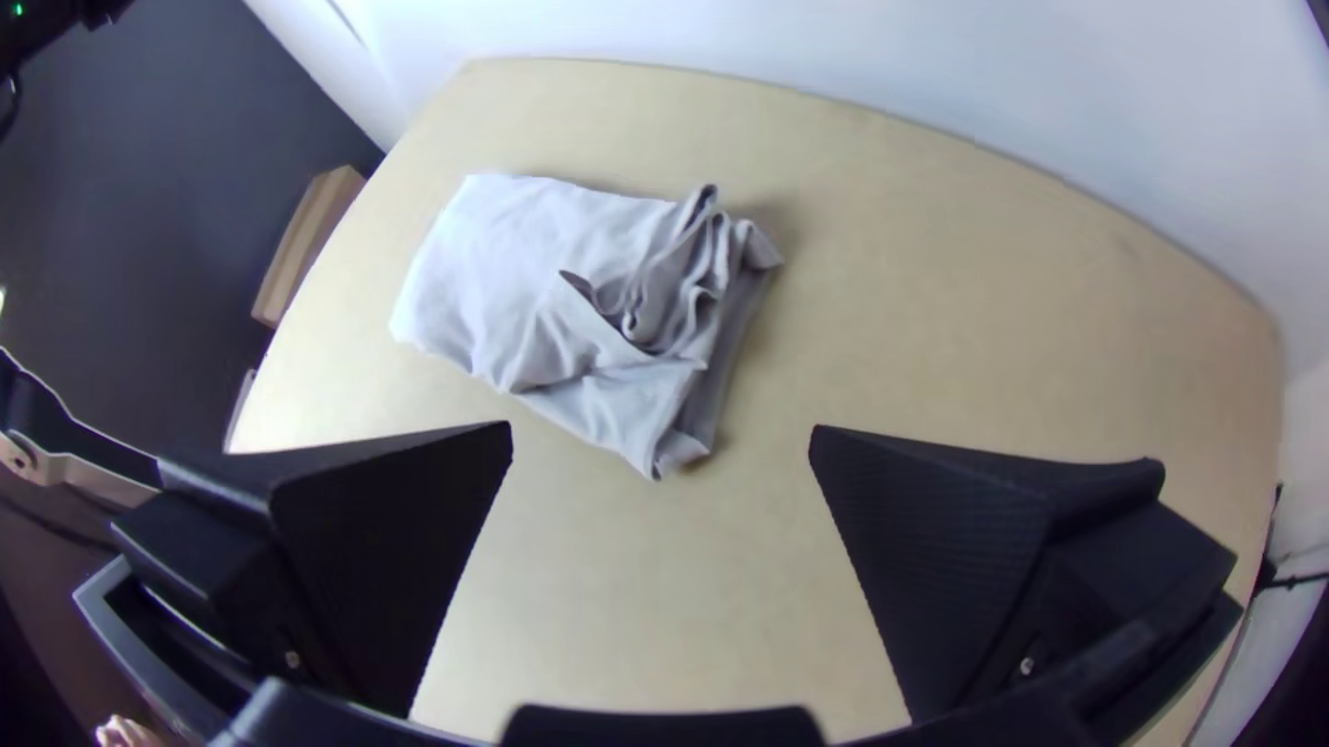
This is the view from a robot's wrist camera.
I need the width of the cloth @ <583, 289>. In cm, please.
I'd say 18.7cm.
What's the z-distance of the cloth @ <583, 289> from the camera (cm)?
About 31.8cm.
